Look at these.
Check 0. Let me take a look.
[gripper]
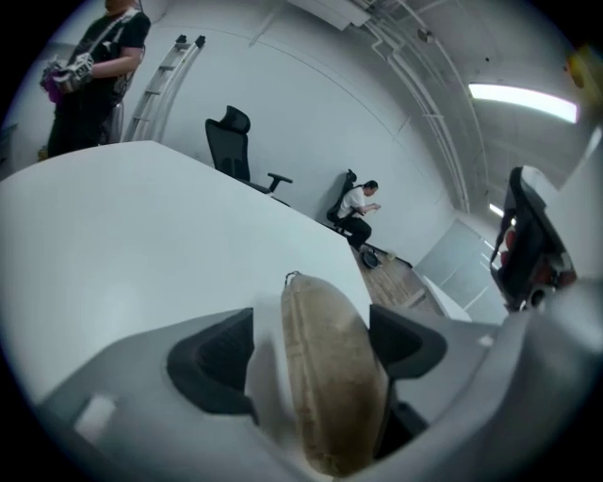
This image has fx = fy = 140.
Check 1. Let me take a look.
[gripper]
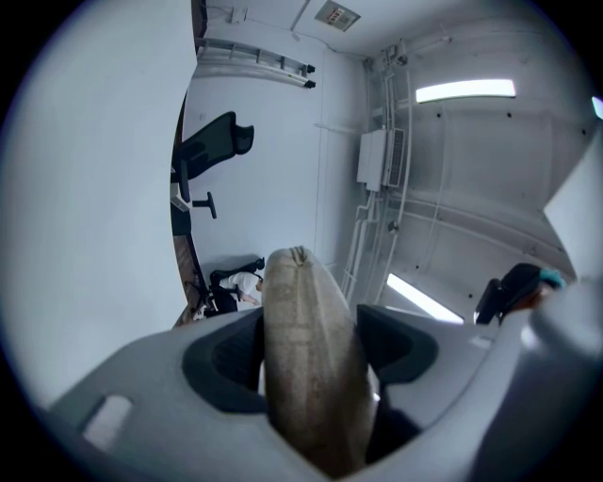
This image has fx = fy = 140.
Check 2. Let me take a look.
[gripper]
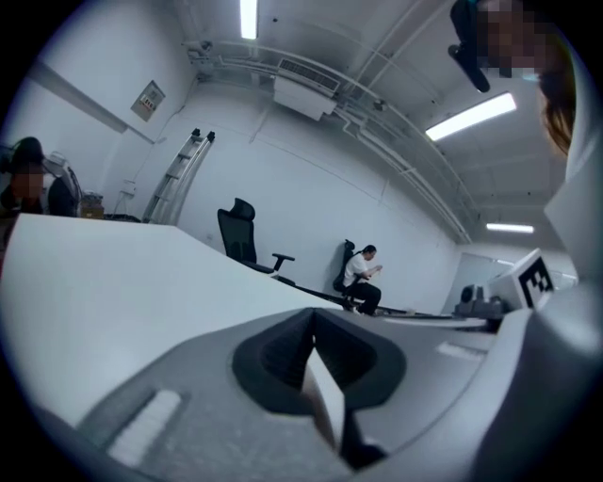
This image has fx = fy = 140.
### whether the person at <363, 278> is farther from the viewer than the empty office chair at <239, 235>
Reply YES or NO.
YES

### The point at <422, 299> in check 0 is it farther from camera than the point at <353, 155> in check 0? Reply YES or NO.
NO

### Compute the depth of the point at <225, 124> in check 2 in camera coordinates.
1.70 m

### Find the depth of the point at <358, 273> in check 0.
0.32 m

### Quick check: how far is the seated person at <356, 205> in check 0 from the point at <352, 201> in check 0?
0.07 m

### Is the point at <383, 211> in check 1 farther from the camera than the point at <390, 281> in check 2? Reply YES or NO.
NO

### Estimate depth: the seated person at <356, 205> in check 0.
1.76 m

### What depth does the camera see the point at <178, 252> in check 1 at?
1.27 m

